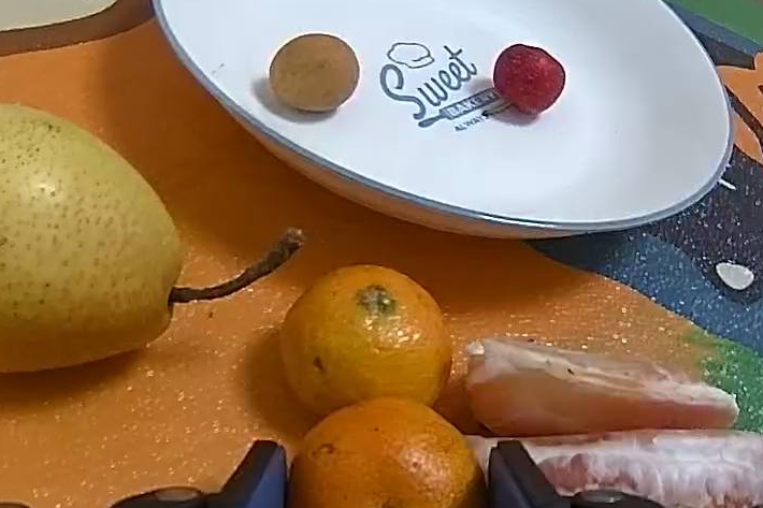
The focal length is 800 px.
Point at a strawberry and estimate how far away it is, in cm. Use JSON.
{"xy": [529, 80], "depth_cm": 27.3}
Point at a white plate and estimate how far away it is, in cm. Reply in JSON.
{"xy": [615, 8], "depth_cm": 31.7}
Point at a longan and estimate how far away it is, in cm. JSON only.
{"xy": [314, 72], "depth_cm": 24.6}
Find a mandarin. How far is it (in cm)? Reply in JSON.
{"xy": [386, 502], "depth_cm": 14.6}
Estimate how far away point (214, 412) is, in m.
0.191
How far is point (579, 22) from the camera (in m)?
0.321
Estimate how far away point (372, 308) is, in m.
0.179
